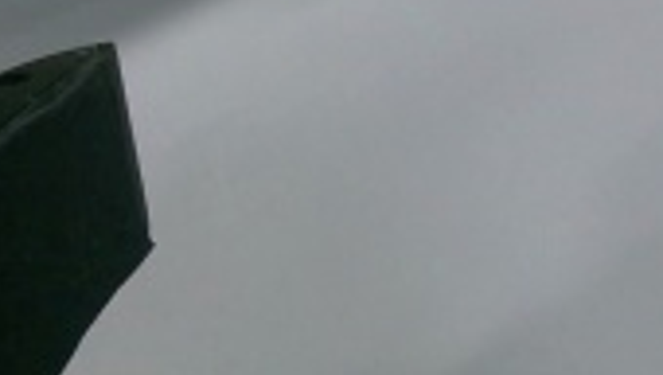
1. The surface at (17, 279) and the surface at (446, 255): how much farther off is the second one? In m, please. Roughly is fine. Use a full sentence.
Measured from the camera, the surface at (446, 255) sits behind the surface at (17, 279) by 0.09 m.
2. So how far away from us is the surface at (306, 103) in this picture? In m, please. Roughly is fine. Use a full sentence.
The surface at (306, 103) appears at a camera distance of 0.20 m.
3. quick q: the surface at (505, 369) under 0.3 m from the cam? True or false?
True
